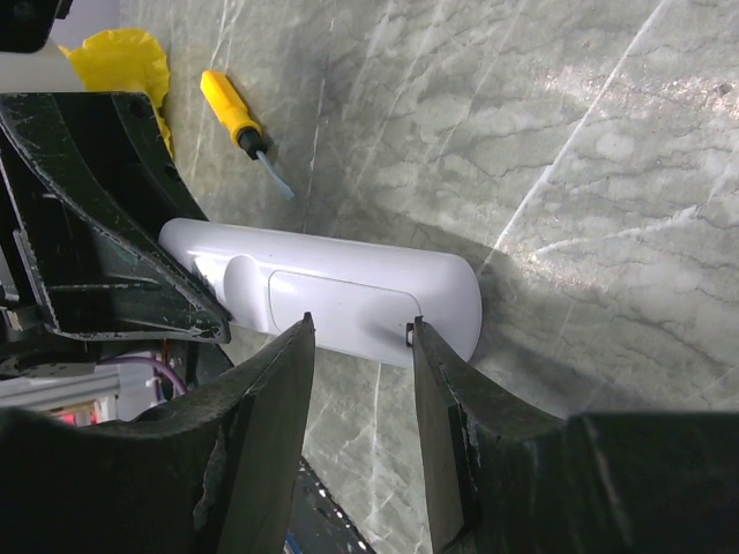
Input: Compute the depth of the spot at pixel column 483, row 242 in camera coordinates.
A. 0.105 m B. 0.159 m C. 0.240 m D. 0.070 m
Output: B. 0.159 m
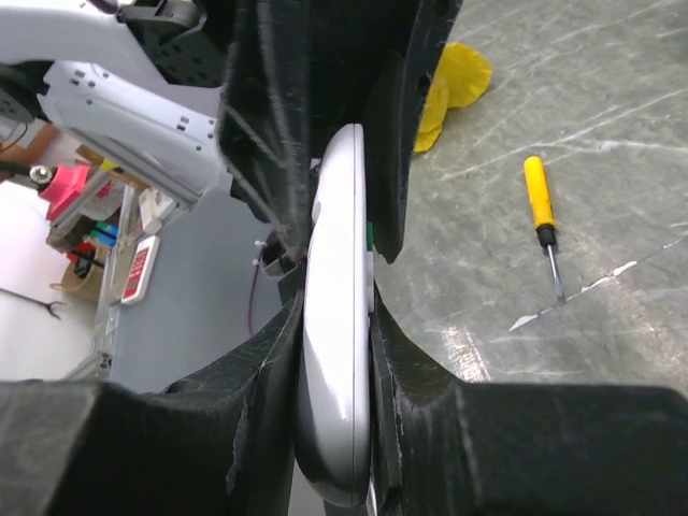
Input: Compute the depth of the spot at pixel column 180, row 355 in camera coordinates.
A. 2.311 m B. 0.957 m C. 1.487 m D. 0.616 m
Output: D. 0.616 m
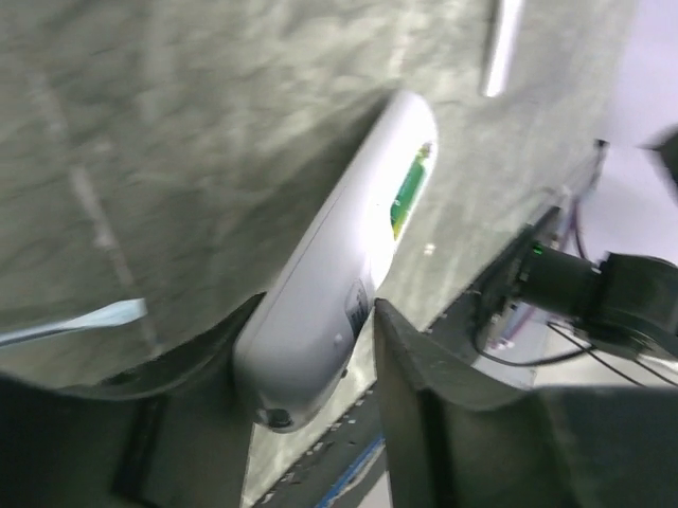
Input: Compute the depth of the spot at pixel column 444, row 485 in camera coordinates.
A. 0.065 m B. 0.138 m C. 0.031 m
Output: A. 0.065 m
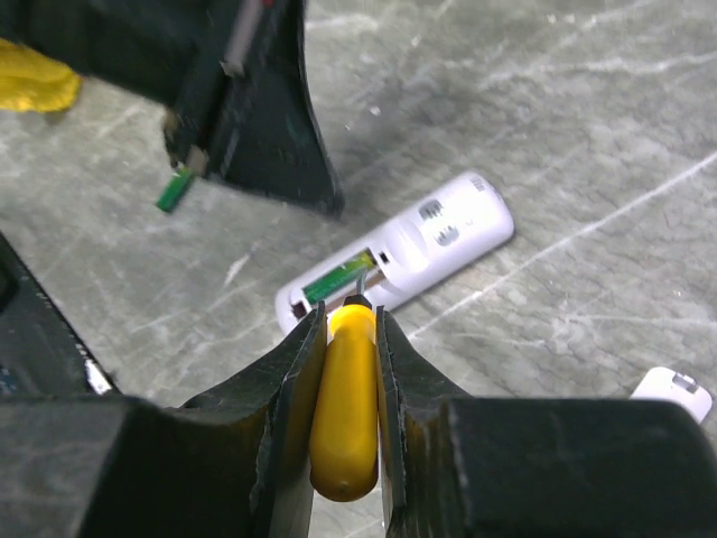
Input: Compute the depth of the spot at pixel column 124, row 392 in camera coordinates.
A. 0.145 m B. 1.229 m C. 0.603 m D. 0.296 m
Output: D. 0.296 m
